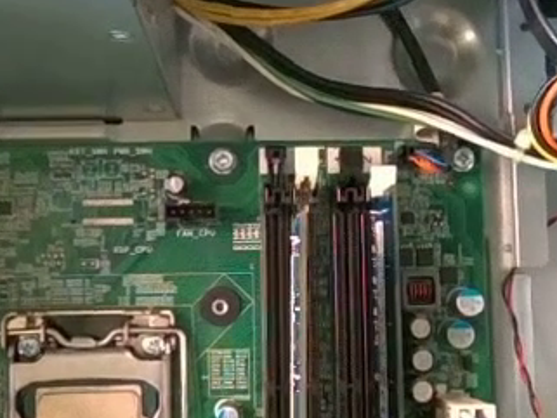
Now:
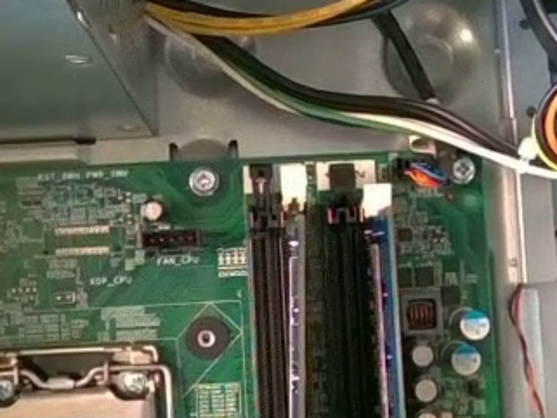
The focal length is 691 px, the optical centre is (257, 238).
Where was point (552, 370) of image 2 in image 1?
[542, 351]
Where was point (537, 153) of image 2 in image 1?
[531, 143]
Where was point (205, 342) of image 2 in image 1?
[219, 310]
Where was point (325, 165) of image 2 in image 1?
[335, 150]
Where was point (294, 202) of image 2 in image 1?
[306, 180]
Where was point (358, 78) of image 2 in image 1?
[368, 71]
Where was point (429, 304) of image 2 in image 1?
[428, 282]
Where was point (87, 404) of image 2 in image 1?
[107, 363]
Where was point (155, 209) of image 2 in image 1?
[177, 182]
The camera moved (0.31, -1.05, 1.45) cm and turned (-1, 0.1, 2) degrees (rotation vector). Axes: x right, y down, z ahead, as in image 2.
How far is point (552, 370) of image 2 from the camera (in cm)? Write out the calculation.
In image 1: (542, 351)
Lens distortion: small
Without the rotation = (542, 351) rotated by (1, -0.1, -2) degrees = (543, 329)
Disparity in y = 329 − 370 = -41 px
Pixels from centre = 329 − 238 = 91 px
Depth = (focal length × move down − pixels from centre × move ahead) ÷ disparity = (691 × (-1.05) − 91 × 1.45) ÷ (-41) = (-725.55 − 131.95) ÷ (-41) = -857.5 ÷ (-41) = 20.9 cm
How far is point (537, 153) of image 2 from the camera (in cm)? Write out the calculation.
In image 1: (531, 143)
Lens distortion: small
Without the rotation = (531, 143) rotated by (1, -0.1, -2) degrees = (527, 121)
Disparity in y = 121 − 153 = -32 px
Pixels from centre = 121 − 238 = -117 px
Depth = (focal length × move down − pixels from centre × move ahead) ÷ disparity = (691 × (-1.05) − (-117) × 1.45) ÷ (-32) = (-725.55 − (-169.65)) ÷ (-32) = -555.9 ÷ (-32) = 17.4 cm
